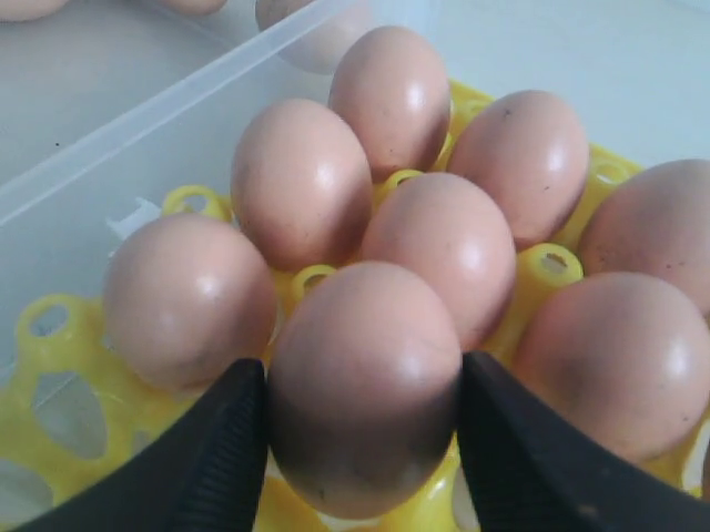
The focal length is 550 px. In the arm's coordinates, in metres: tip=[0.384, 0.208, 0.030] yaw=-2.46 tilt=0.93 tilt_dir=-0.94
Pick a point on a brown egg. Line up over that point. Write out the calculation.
Brown egg: at (364, 350)
Going straight down, the gripper lands at: (360, 398)
Error right in the picture ≈ -0.003 m
Error up in the picture ≈ -0.002 m
Picture right, in the arm's axes = (cos(yaw), sin(yaw)) = (cos(-2.46), sin(-2.46)) = (-0.777, -0.630)
Picture up, in the arm's axes = (-sin(yaw), cos(yaw)) = (0.630, -0.777)
Move = error right * picture right + error up * picture up = -0.003 * (-0.777, -0.630) + (-0.002) * (0.630, -0.777) = (0.001, 0.003) m
New position = tip + move = (0.384, 0.208) + (0.001, 0.003) = (0.385, 0.211) m
Distance to move = sqrt(0.001^2 + 0.003^2) = 0.003 m
Already lined up (within 0.02 m)? 0.003 < 0.02, so yes
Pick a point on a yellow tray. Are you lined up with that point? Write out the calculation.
Yellow tray: at (530, 294)
Going straight down, the gripper lands at: (360, 398)
Error right in the picture ≈ 0.046 m
Error up in the picture ≈ 0.032 m
Picture right, in the arm's axes = (cos(yaw), sin(yaw)) = (cos(-2.46), sin(-2.46)) = (-0.777, -0.630)
Picture up, in the arm's axes = (-sin(yaw), cos(yaw)) = (0.630, -0.777)
Move = error right * picture right + error up * picture up = 0.046 * (-0.777, -0.630) + 0.032 * (0.630, -0.777) = (-0.016, -0.054) m
New position = tip + move = (0.384, 0.208) + (-0.016, -0.054) = (0.368, 0.154) m
Distance to move = sqrt((-0.016)^2 + (-0.054)^2) = 0.056 m
Lined up (within 0.02 m)? 0.056 >= 0.02, so no
